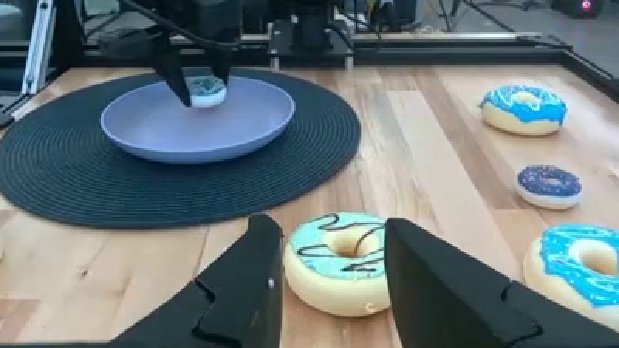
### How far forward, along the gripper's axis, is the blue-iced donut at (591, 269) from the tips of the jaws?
0.165 meters.

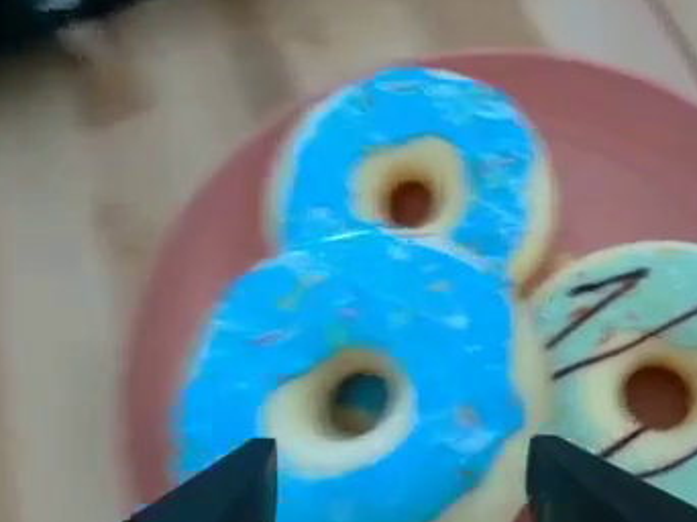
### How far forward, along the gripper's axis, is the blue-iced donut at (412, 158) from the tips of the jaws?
0.090 meters.

